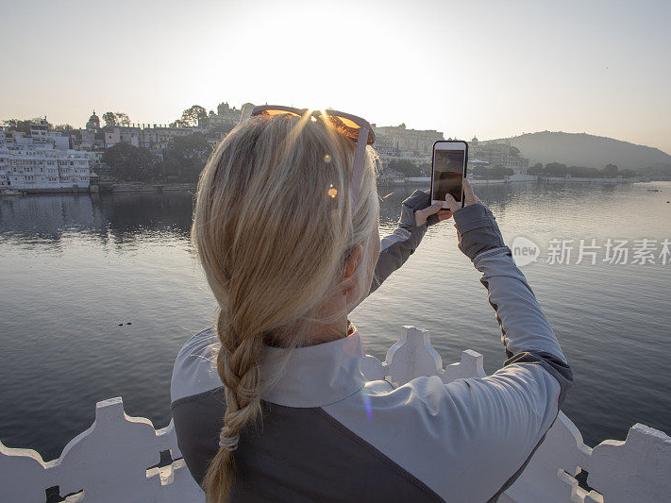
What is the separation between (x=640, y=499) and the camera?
2.26 metres

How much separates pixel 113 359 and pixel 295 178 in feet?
53.1

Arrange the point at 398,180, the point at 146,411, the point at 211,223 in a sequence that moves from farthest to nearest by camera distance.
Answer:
the point at 398,180 → the point at 146,411 → the point at 211,223

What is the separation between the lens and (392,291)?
21.1m

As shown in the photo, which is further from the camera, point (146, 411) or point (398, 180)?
point (398, 180)

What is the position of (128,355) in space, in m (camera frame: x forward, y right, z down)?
(14.68, -7.42, 3.72)

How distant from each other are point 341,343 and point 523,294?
537mm

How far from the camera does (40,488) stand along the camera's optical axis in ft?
8.36

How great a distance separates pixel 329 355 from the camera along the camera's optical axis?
0.77 m

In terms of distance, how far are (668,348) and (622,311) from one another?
3148 millimetres

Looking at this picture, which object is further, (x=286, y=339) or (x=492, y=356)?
(x=492, y=356)

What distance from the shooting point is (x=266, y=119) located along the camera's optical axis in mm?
868

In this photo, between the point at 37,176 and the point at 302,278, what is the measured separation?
78498mm

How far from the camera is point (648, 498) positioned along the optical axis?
2.23m

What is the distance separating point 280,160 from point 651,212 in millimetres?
63007

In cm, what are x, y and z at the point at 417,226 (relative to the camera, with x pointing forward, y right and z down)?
(160, 33, -10)

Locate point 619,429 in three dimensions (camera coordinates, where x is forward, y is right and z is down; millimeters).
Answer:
(10397, 7399, 4641)

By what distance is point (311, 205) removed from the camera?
2.44 feet

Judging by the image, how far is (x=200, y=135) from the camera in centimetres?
7676

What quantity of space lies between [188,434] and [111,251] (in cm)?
3386

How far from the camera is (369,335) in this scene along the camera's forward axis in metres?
15.9

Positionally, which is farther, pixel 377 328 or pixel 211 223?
pixel 377 328

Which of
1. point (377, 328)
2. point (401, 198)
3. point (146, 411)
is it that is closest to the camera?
point (146, 411)
